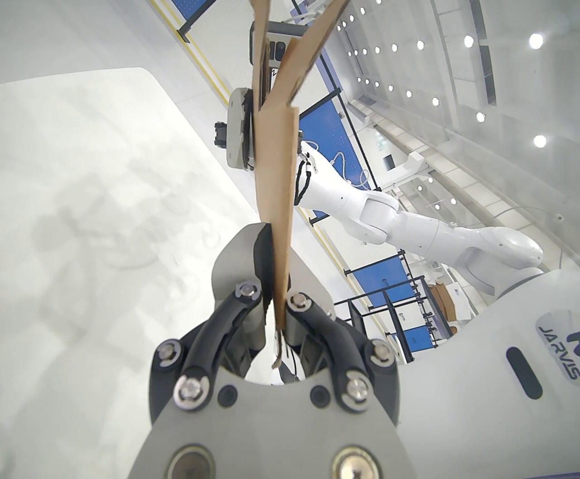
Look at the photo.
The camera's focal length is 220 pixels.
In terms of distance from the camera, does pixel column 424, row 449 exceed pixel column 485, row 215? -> no
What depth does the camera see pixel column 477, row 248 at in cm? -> Around 44.7cm.
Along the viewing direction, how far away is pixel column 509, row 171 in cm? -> Pixel column 509, row 171 sits about 341.1cm away.
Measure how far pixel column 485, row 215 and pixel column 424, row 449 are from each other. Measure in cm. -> About 514.5cm, straight-line.
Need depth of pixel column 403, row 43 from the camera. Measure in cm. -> Roughly 394.1cm from the viewpoint.
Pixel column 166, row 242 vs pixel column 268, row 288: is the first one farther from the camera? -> yes
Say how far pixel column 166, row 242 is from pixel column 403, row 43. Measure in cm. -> It's about 594.4cm.
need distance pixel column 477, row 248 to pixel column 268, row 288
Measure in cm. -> That's roughly 55.2cm.
